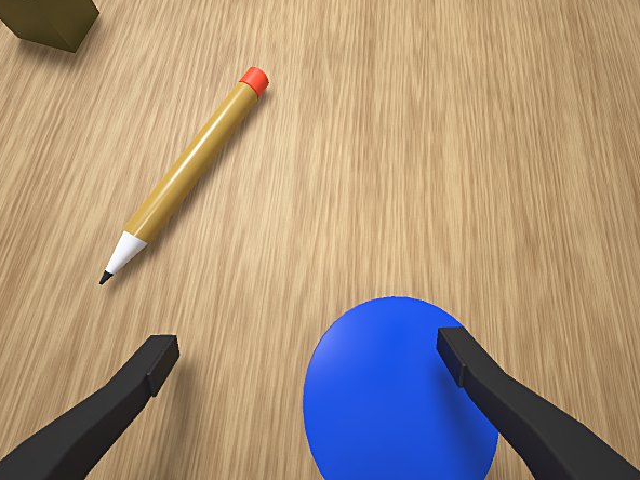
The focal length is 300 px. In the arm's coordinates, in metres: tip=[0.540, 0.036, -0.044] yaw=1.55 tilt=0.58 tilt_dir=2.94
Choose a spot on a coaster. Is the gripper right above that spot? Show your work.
Coaster: at (391, 399)
Spot straight below the gripper: (303, 336)
Error right in the image ≈ 0.040 m
Error up in the image ≈ -0.028 m
Image right, in the arm's axes = (cos(yaw), sin(yaw)) = (cos(1.55), sin(1.55)) = (0.021, 1.000)
Image up, in the arm's axes = (-sin(yaw), cos(yaw)) = (-1.000, 0.021)
Move = error right * image right + error up * image up = 0.040 * (0.021, 1.000) + (-0.028) * (-1.000, 0.021) = (0.029, 0.039) m
Goal = tip + move = (0.540, 0.036) + (0.029, 0.039) = (0.569, 0.075) m
Distance to move = sqrt(0.029^2 + 0.039^2) = 0.049 m
Lined up (within 0.02 m)? 0.049 >= 0.02, so no
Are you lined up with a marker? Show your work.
Marker: at (186, 170)
Spot straight below the gripper: (303, 336)
Error right in the image ≈ -0.058 m
Error up in the image ≈ 0.080 m
Image right, in the arm's axes = (cos(yaw), sin(yaw)) = (cos(1.55), sin(1.55)) = (0.021, 1.000)
Image up, in the arm's axes = (-sin(yaw), cos(yaw)) = (-1.000, 0.021)
Move = error right * image right + error up * image up = -0.058 * (0.021, 1.000) + 0.080 * (-1.000, 0.021) = (-0.081, -0.056) m
Goal = tip + move = (0.540, 0.036) + (-0.081, -0.056) = (0.459, -0.020) m
Distance to move = sqrt((-0.081)^2 + (-0.056)^2) = 0.098 m
Lined up (within 0.02 m)? 0.098 >= 0.02, so no
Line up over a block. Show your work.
Block: at (37, 0)
Spot straight below the gripper: (303, 336)
Error right in the image ≈ -0.129 m
Error up in the image ≈ 0.159 m
Image right, in the arm's axes = (cos(yaw), sin(yaw)) = (cos(1.55), sin(1.55)) = (0.021, 1.000)
Image up, in the arm's axes = (-sin(yaw), cos(yaw)) = (-1.000, 0.021)
Move = error right * image right + error up * image up = -0.129 * (0.021, 1.000) + 0.159 * (-1.000, 0.021) = (-0.162, -0.126) m
Goal = tip + move = (0.540, 0.036) + (-0.162, -0.126) = (0.378, -0.090) m
Distance to move = sqrt((-0.162)^2 + (-0.126)^2) = 0.205 m
Lined up before moving (within 0.02 m)? 0.205 >= 0.02, so no
